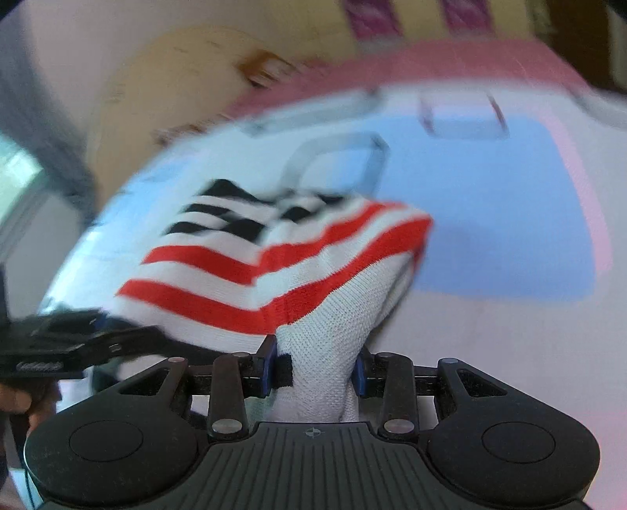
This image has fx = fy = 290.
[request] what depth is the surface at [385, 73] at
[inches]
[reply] 44.0 in
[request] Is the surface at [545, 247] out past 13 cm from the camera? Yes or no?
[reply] Yes
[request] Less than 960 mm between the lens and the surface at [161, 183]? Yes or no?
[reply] Yes
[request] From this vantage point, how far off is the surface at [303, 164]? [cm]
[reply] 33.1 cm
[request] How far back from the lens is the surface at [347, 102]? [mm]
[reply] 413 mm
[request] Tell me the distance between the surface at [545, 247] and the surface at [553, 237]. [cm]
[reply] 1.4 cm
